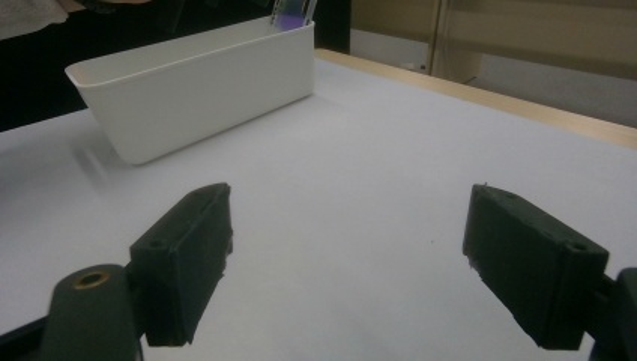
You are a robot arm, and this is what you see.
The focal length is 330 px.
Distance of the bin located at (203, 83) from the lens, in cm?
It's roughly 35 cm from the lens.
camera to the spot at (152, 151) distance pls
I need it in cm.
34 cm or so.
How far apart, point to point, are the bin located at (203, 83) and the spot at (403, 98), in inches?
About 10 in apart.
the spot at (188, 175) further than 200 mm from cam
yes
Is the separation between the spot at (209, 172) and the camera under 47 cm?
yes
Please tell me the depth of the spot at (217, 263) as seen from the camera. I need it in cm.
The spot at (217, 263) sits about 8 cm away.
